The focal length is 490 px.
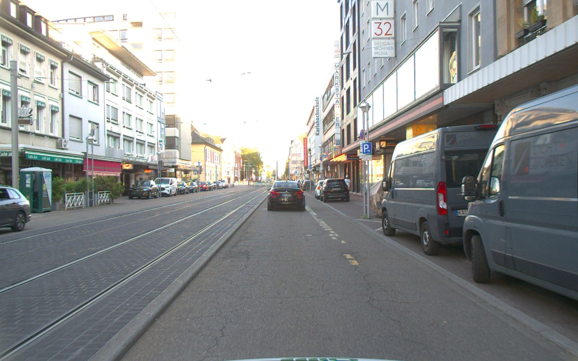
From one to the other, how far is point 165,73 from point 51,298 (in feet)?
249

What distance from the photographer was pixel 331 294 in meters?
6.56

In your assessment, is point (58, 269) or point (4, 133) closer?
point (58, 269)

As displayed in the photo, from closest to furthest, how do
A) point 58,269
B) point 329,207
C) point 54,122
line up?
point 58,269, point 329,207, point 54,122

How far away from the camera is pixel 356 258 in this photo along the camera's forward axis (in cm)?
944

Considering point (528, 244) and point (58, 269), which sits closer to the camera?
point (528, 244)

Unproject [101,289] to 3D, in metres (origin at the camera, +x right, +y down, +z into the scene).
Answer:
(-2.60, 1.45, 6.60)

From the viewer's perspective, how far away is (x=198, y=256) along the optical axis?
9.22 m

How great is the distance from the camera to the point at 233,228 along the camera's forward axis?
14.5 metres

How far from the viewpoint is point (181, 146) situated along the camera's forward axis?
77.6m

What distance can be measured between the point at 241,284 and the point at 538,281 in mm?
3922

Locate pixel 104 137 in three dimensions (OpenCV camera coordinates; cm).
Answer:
(-1725, -352, 4417)

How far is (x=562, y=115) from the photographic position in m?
5.11

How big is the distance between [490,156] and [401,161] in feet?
16.0

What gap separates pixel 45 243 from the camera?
11994mm

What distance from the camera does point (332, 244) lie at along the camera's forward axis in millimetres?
11434

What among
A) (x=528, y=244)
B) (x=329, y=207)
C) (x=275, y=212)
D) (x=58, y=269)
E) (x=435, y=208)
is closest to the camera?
(x=528, y=244)

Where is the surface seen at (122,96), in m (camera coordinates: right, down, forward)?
(-17.47, -7.90, 49.50)

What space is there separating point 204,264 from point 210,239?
11.0 feet

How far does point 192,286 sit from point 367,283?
2569 mm

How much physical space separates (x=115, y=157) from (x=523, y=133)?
43932 mm

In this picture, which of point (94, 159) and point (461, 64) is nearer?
point (461, 64)

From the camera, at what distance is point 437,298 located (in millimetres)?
6373
